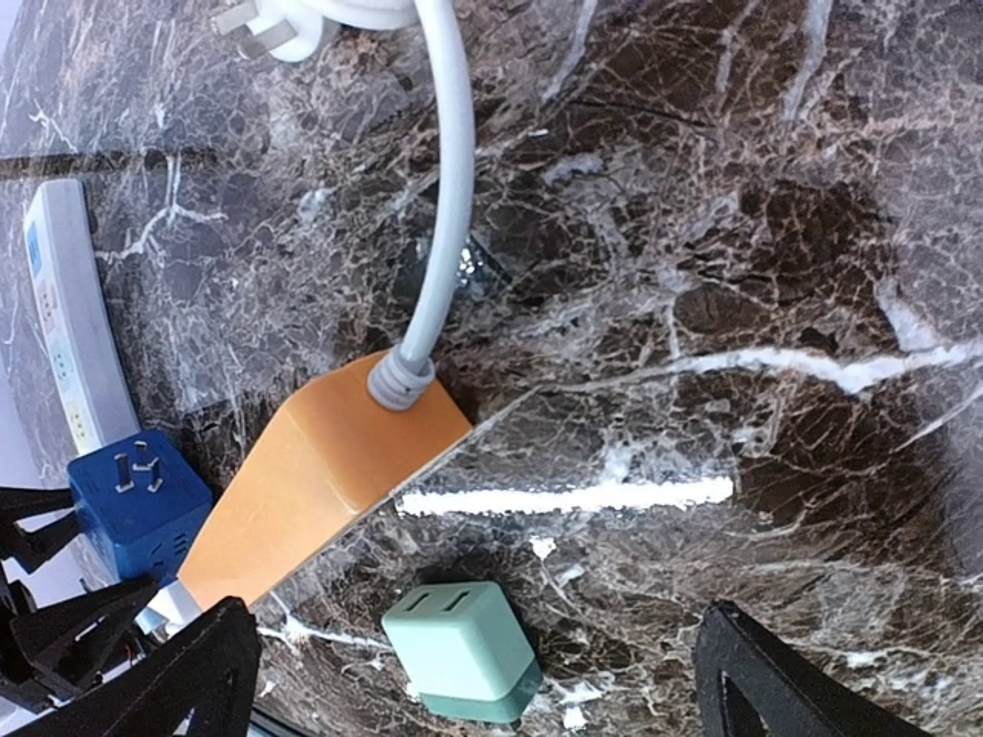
Prompt: Horizontally in the frame, is the hand to the right or left of the white power strip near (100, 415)?
Response: right

Prompt: Centring the dark blue plug horizontally in the frame: does it need to travel right or left?
Response: right

Prompt: Would a person carrying the white power strip over to the cube near (463, 648) have to move it toward the right or the left side of the photo?
Response: right

Prompt: To get to the white power strip, which way along the depth axis does the cube near (463, 648) move, closer to the camera or farther from it?
Response: farther

Prompt: Is the dark blue plug a place that the cube near (463, 648) reaches by moving closer to the camera or farther from the camera?
Response: farther

Prompt: In the image, should the dark blue plug move up or down to reach the cube near (463, 648)?
Response: down

